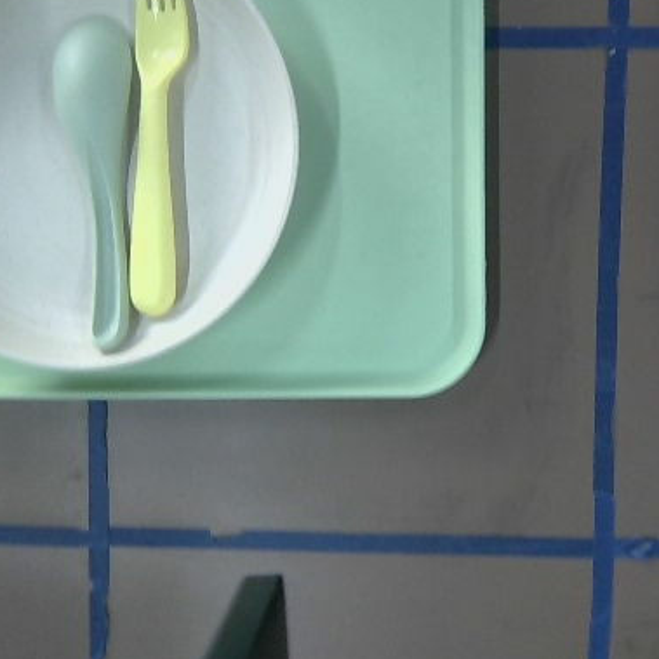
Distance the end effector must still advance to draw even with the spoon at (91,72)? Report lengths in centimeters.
I'd say 21.2 cm.
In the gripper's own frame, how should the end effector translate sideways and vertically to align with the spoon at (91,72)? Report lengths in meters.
Move the gripper 0.164 m left and 0.142 m up.
